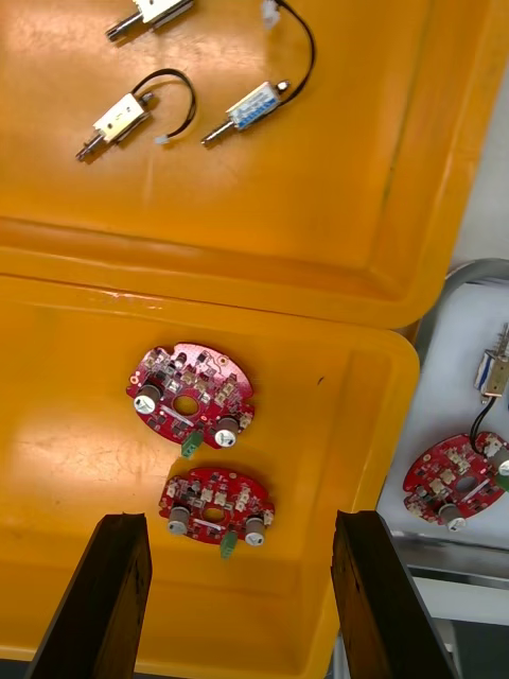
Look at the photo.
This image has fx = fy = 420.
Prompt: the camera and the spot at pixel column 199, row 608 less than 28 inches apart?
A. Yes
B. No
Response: A

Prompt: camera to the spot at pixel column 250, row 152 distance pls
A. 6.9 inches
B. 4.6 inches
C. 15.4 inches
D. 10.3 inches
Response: D

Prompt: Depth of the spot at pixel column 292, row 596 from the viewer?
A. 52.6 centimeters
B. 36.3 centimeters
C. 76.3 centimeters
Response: B

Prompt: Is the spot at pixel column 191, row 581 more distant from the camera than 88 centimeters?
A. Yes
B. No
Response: B

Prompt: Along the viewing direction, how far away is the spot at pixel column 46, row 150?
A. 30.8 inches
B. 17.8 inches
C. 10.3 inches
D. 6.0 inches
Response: C

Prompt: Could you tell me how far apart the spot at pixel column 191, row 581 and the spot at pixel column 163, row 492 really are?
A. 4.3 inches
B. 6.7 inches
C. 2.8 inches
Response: A

